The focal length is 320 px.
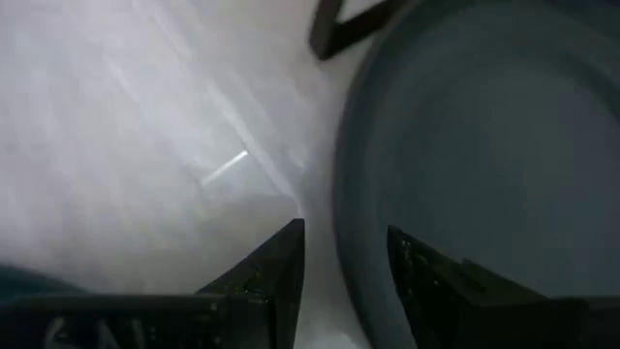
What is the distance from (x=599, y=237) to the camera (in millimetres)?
147

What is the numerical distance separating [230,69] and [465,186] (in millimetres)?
113

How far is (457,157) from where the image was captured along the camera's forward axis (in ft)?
0.454

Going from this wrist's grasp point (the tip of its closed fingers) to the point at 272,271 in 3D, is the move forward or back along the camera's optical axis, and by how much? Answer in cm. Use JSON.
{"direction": "back", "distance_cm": 4.2}

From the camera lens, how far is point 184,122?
122 mm

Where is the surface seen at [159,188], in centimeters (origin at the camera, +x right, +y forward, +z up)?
(-5.7, 11.7, -0.5)

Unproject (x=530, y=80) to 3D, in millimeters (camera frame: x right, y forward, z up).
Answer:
(106, 149, 46)

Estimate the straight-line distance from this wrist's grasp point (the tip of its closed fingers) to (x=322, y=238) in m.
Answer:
0.020

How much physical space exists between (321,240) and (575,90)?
0.482ft

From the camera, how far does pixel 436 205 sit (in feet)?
0.440

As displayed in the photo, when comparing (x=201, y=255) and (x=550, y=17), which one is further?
(x=550, y=17)

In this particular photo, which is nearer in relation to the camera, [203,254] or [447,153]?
[203,254]

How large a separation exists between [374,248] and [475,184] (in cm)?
5.5

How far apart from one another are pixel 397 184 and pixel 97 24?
136 millimetres

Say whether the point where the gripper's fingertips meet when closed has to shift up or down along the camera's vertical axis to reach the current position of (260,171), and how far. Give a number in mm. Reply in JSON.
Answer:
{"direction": "up", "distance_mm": 20}

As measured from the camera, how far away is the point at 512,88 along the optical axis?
0.147 m

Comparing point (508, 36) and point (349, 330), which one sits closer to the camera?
point (349, 330)

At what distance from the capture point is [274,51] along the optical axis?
133mm

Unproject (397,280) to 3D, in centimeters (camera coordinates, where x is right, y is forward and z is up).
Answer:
(2.6, 9.4, -3.1)

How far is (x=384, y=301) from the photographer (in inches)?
4.87

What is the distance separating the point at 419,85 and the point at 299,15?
62 millimetres

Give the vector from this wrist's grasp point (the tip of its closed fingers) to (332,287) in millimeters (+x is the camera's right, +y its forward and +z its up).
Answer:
(-2, 15, -26)

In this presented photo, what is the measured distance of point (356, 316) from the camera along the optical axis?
12.5 cm

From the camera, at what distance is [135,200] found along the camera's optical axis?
0.115m

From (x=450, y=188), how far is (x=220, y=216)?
0.098 meters
